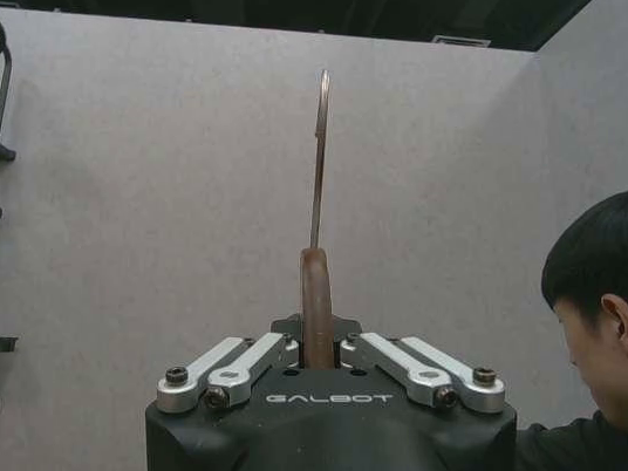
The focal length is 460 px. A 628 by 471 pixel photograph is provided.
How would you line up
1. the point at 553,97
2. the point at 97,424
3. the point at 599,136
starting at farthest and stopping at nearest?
the point at 553,97 > the point at 599,136 > the point at 97,424

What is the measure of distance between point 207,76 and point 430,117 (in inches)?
30.88

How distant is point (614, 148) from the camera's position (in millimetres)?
1385

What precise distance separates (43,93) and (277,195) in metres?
0.823

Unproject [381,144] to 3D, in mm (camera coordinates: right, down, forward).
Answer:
(229, -311, 1572)

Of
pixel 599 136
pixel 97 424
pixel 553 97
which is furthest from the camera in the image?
pixel 553 97

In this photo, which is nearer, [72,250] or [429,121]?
[72,250]

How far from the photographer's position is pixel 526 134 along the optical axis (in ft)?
5.492

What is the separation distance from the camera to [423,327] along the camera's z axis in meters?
1.469

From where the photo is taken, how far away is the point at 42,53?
56.82 inches

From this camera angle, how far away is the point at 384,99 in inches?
63.32

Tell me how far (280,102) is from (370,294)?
706mm

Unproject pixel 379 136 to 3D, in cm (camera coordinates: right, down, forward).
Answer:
(22.2, -34.0, 157.6)

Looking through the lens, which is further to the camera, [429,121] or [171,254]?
[429,121]

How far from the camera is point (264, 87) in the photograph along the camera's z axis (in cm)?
154.4

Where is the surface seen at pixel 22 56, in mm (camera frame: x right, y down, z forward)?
(-954, -587, 1431)

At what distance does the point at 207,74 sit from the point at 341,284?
830 mm

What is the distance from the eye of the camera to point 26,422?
48.45 inches

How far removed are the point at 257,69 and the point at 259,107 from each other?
141 millimetres

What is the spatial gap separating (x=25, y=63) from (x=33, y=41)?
3.32 inches

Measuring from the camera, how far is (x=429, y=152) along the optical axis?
5.234 ft

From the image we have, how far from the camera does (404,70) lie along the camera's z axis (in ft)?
5.394
